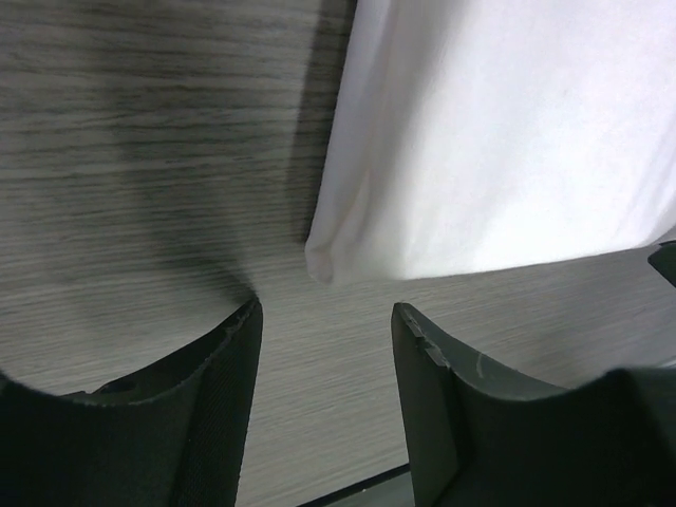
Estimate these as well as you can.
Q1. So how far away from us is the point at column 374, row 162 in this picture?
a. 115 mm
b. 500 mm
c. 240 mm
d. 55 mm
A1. a

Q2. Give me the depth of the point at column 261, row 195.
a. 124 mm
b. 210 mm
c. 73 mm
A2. a

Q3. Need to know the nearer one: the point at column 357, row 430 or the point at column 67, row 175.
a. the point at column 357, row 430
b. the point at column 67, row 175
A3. b

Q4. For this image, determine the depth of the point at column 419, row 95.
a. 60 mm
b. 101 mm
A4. b

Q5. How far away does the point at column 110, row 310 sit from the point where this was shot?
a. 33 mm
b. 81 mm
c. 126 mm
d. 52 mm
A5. c

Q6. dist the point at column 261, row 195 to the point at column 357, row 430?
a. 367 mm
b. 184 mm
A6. b

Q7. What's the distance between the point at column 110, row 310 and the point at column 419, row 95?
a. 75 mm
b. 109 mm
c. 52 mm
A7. b

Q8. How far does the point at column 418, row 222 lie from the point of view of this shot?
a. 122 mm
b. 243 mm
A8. a

